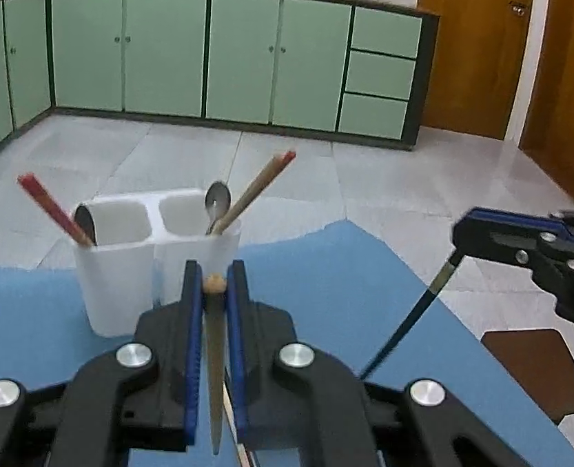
Question: Distance between the spot at pixel (41, 243) and the spot at pixel (160, 162) please
A. 39 cm
B. 76 cm
C. 147 cm
Answer: B

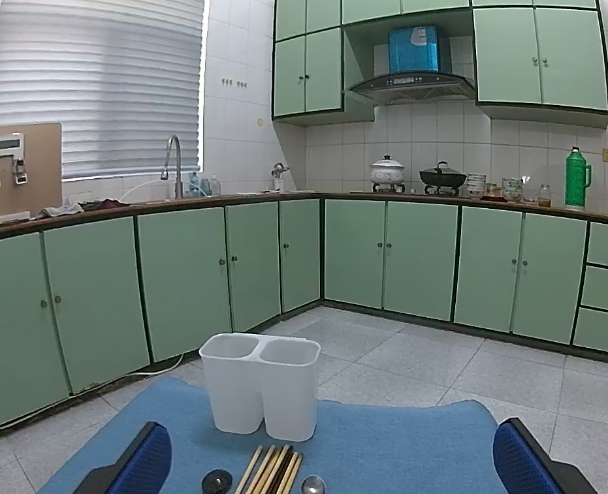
Question: Distance between the spot at pixel (469, 109) and the spot at pixel (528, 132) please
A. 81 cm
B. 25 cm
C. 45 cm
D. 14 cm
Answer: C

